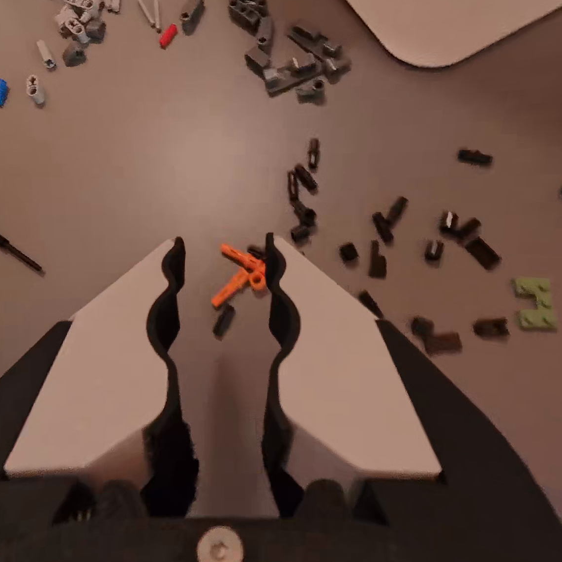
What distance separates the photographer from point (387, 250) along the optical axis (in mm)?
217

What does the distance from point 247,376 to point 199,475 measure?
0.169ft

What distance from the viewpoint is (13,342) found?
0.196 meters

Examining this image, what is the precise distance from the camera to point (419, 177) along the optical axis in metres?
0.228

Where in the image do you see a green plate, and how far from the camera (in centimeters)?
[534,304], 21.3 centimeters

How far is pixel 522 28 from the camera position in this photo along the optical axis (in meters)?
0.249

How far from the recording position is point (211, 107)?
234 mm

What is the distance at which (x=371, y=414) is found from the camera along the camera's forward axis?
7.5 cm

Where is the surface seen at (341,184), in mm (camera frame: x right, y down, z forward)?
(31, -53, 225)

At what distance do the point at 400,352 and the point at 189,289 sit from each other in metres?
0.140

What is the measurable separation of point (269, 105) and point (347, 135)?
0.049 meters

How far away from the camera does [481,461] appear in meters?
0.070

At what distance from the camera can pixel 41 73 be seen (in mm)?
236

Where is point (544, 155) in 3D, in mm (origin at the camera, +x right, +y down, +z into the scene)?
(136, -67, 233)
